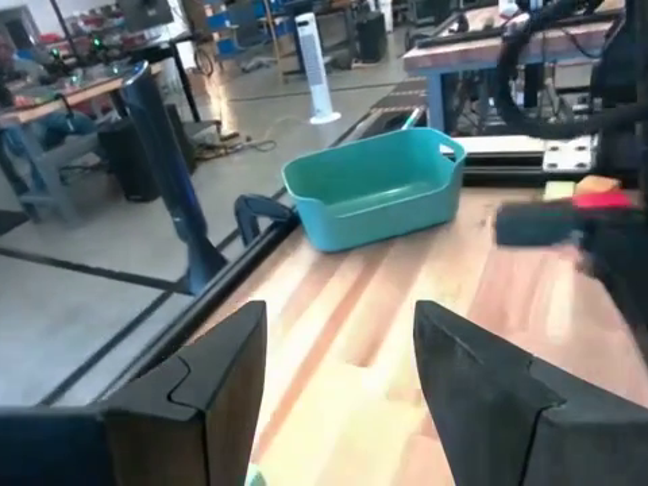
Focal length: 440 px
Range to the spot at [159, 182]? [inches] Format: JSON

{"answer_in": 73.0}

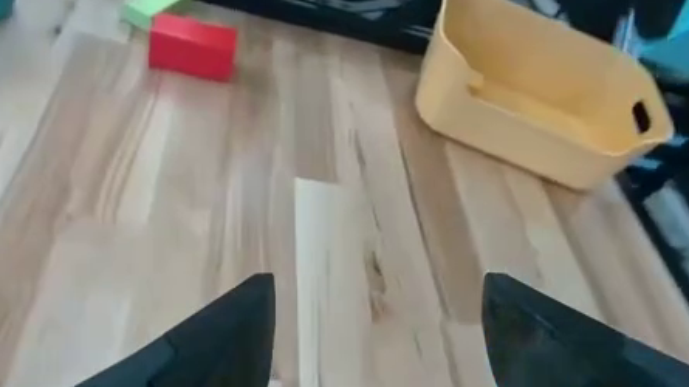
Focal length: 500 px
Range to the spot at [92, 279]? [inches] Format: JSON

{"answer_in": 10.0}

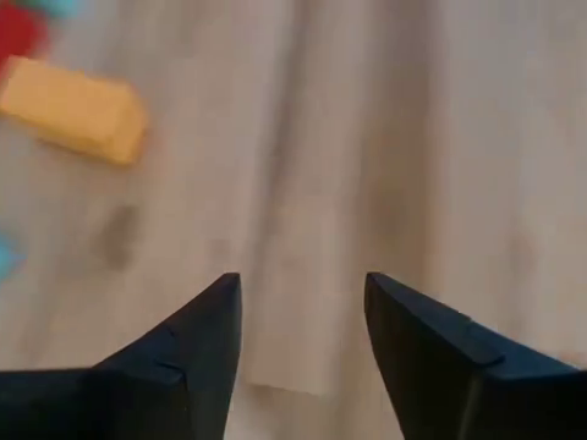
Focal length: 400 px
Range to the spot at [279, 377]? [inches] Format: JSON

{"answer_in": 6.6}

